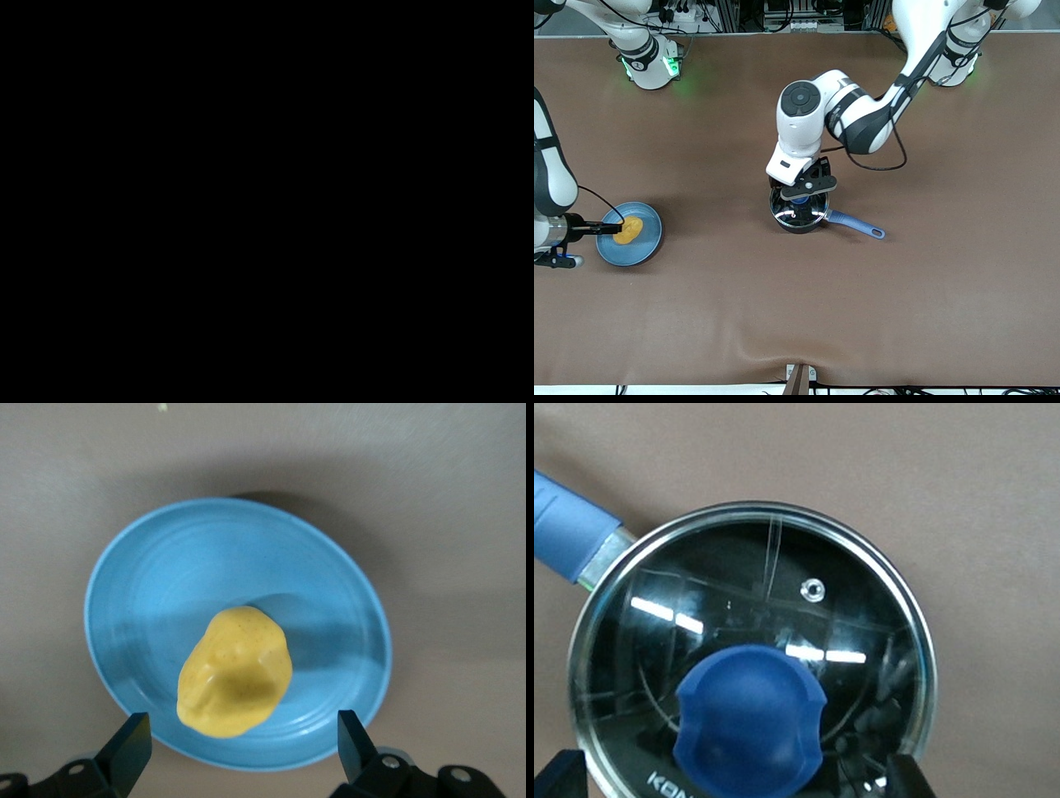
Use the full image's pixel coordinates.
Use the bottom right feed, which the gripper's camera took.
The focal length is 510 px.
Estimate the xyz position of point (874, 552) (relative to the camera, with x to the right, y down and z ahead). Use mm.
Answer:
(34, -22, 228)

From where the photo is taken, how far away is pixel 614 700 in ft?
0.772

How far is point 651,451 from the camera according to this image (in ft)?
0.988

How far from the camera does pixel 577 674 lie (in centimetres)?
23.0

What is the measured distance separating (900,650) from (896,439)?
144 millimetres

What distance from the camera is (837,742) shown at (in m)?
0.236

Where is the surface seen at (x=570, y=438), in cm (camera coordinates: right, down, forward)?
(-13.7, -9.8, 29.7)

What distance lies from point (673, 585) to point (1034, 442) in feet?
0.779

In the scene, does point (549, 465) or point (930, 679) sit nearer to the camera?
point (930, 679)

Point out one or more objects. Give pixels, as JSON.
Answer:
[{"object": "glass lid", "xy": [750, 676]}]

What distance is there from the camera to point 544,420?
0.295 metres

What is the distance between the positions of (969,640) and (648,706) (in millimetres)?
203

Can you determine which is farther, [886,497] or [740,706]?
[886,497]

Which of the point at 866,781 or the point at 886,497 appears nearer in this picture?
the point at 866,781

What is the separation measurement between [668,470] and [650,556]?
9.8 centimetres

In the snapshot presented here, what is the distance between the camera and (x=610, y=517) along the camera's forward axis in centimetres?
23.5

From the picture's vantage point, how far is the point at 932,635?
0.326 m

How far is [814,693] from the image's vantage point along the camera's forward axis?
19.4 cm
